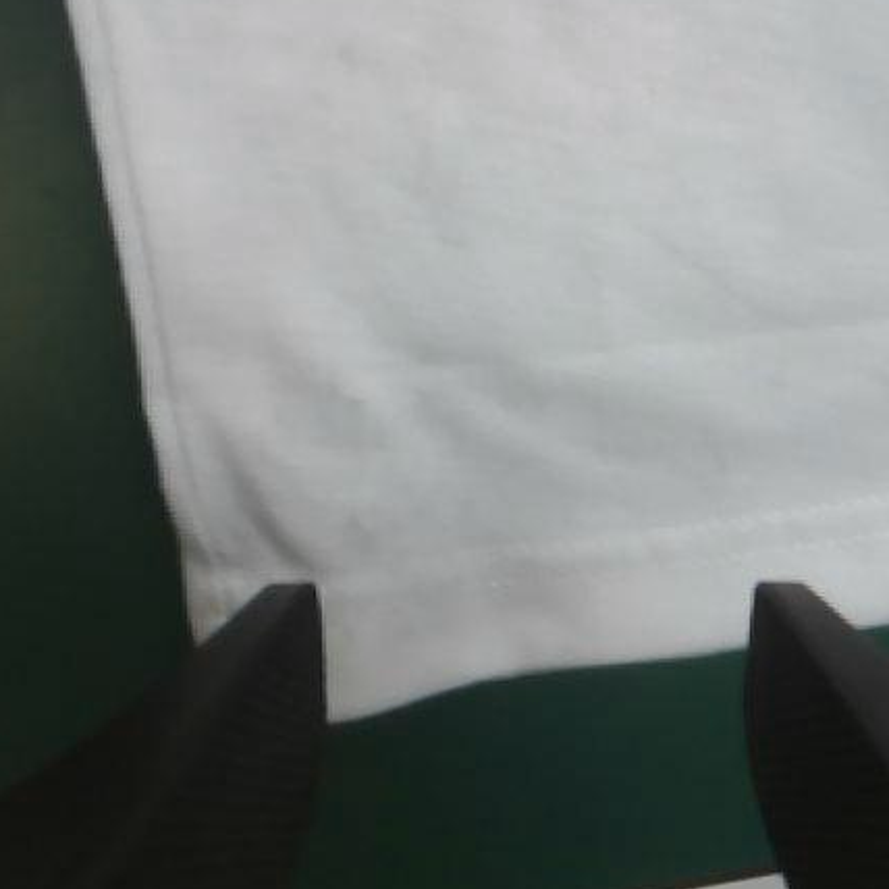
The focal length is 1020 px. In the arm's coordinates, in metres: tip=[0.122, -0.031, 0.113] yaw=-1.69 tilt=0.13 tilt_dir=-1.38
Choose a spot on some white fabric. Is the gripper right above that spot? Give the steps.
White fabric: at (590, 285)
Going straight down, the gripper lands at: (508, 499)
Error right in the image ≈ 0.013 m
Error up in the image ≈ 0.033 m
Image right, in the arm's axes = (cos(yaw), sin(yaw)) = (cos(-1.69), sin(-1.69)) = (-0.119, -0.993)
Image up, in the arm's axes = (-sin(yaw), cos(yaw)) = (0.993, -0.119)
Move = error right × image right + error up × image up = 0.013 × (-0.119, -0.993) + 0.033 × (0.993, -0.119) = (0.031, -0.017) m
Target = tip + move = (0.122, -0.031) + (0.031, -0.017) = (0.153, -0.048) m
Distance to move = √(0.031² + (-0.017)²) = 0.035 m
Lined up (within 0.02 m)? 0.035 ≥ 0.02, so no
